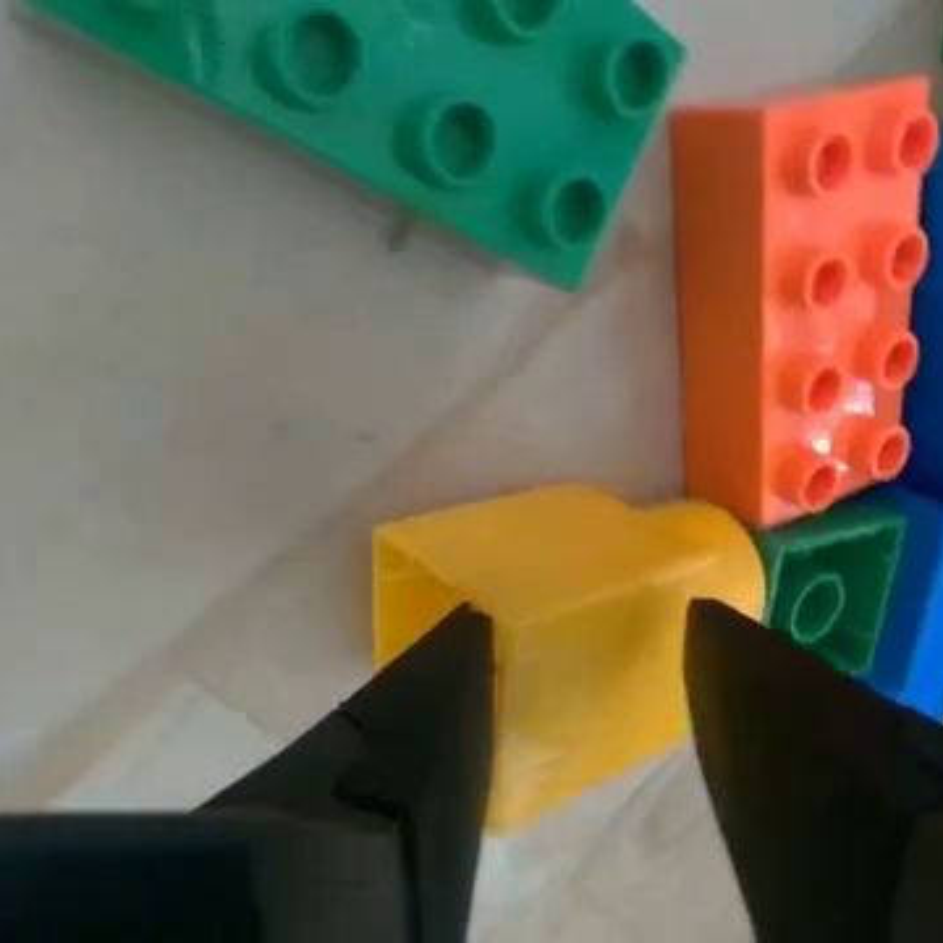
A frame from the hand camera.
> With the photo rotated by two full turns, is the yellow brick at pixel (x=538, y=616) to the right or left of the orange brick at pixel (x=810, y=289)?
(1) right
(2) left
2
> If the orange brick at pixel (x=810, y=289) drifted to the left in the image, would it gain clearance from the yellow brick at pixel (x=538, y=616)?
(1) yes
(2) no
2
